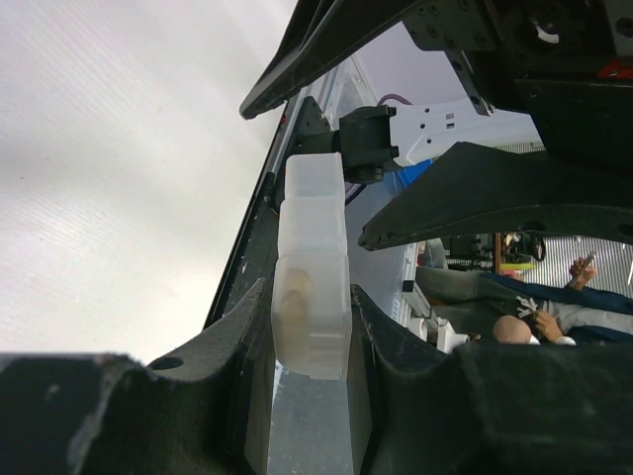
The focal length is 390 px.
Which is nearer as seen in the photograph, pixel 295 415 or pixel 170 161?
pixel 170 161

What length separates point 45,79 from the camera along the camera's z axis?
0.886 ft

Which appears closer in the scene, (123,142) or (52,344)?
(52,344)

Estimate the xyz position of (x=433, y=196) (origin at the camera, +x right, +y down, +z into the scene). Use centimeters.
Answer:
(5.6, -2.1, 18.6)

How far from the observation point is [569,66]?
0.127 metres

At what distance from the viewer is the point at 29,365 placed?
34mm

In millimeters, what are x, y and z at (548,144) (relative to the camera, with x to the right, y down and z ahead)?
(92, -38, 153)

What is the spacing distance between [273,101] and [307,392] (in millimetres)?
463

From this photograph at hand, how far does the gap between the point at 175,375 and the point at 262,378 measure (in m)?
0.055

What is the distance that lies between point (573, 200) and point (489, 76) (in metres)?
0.066

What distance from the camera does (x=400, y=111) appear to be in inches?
17.38

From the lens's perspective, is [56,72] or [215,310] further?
[215,310]

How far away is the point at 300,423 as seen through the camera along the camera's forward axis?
20.10 inches

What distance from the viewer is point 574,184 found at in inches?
5.68

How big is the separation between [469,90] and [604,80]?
0.071 m

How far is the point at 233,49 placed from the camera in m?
0.444

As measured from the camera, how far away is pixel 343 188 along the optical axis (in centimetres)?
14.7

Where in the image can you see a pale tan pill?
(294, 294)
